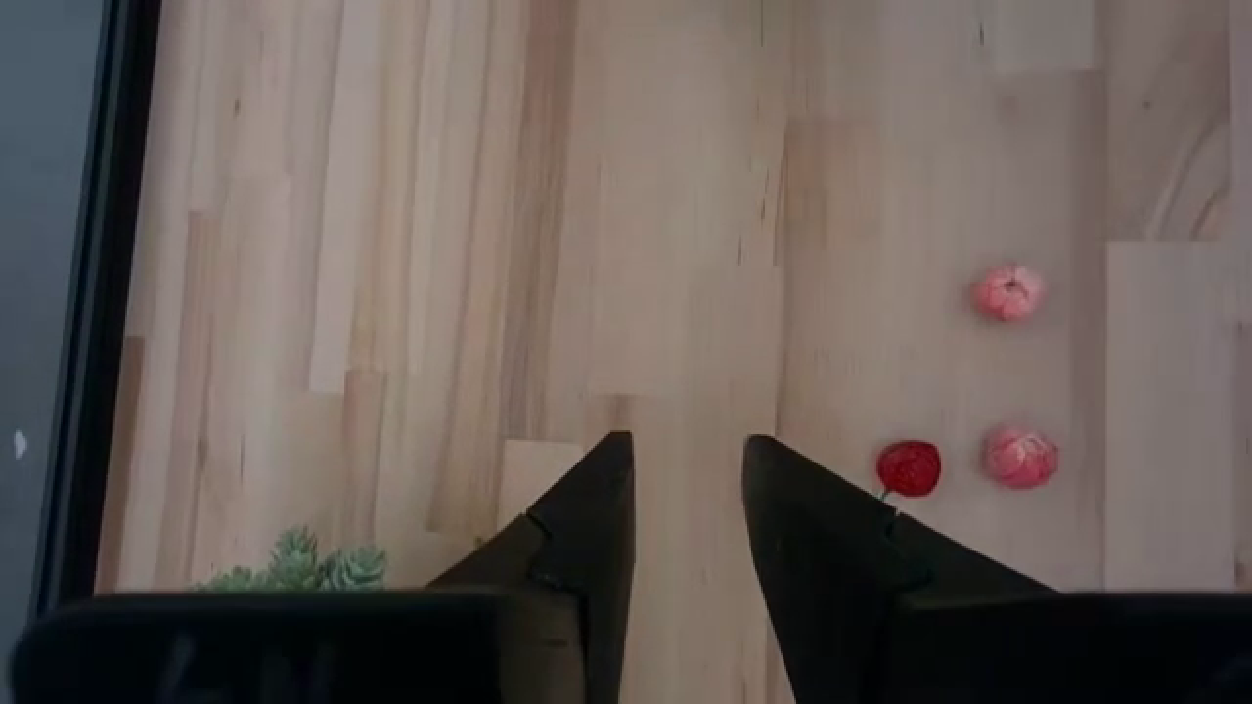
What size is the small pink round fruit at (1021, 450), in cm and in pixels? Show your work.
True size ≈ 2.4 cm
Edges: (1021, 429), (1021, 487)
Size in pixels = 487 − 429 = 58 px
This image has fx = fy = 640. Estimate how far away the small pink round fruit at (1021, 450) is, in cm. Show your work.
Distance = focal length × true size / size in pixels = 640 × 2.4 / 58 = 26.5 cm
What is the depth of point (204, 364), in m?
0.366
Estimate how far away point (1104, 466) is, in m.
0.269
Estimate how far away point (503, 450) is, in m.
0.324
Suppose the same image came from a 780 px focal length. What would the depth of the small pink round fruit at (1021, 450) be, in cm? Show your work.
Distance = focal length × true size / size in pixels = 780 × 2.4 / 58 = 32.3 cm
